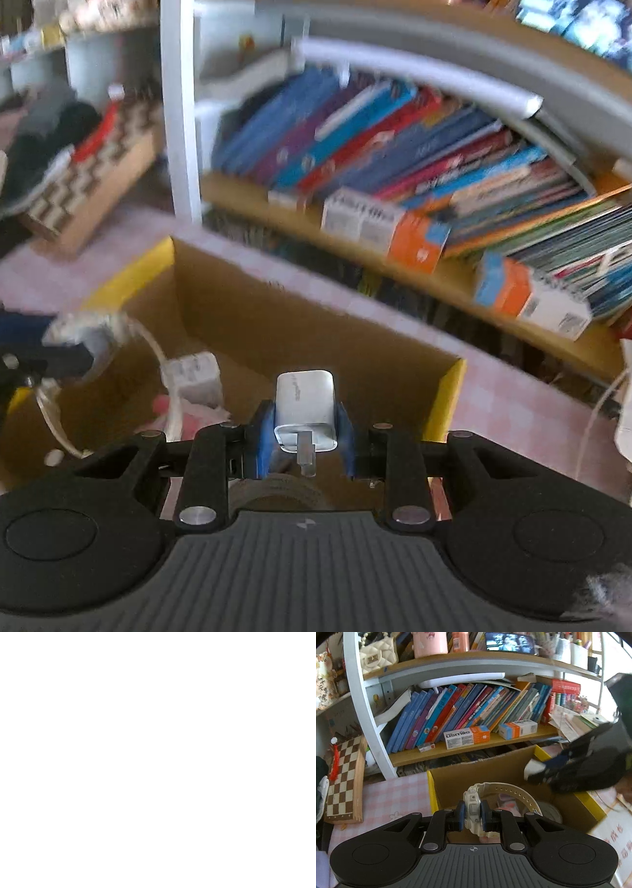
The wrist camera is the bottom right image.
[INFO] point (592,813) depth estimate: 17.1 cm
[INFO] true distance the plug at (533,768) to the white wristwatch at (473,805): 12.4 cm
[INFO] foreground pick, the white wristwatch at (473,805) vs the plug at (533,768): the white wristwatch
